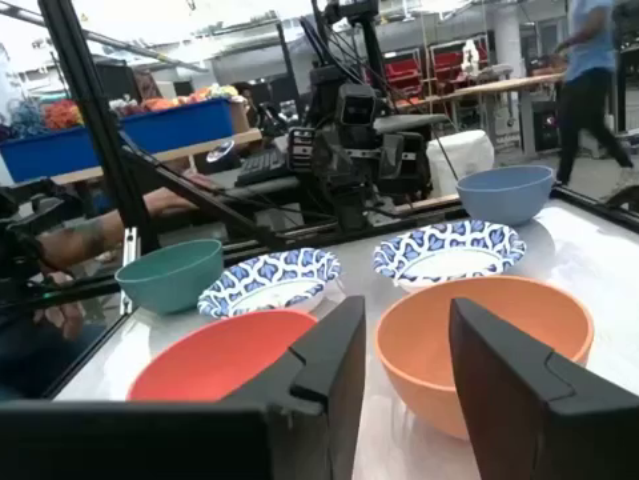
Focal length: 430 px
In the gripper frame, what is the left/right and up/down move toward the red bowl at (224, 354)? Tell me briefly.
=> The gripper should go 13.8 centimetres left and 17.4 centimetres down.
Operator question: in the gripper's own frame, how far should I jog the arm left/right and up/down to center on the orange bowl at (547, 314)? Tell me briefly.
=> Shift 12.8 centimetres right and 11.0 centimetres down.
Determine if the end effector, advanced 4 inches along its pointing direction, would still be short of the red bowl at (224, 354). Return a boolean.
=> True
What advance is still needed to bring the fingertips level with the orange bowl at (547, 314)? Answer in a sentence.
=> Counting only the direction the gripper points, the orange bowl at (547, 314) is ahead of the jaw tips by 19.1 centimetres.
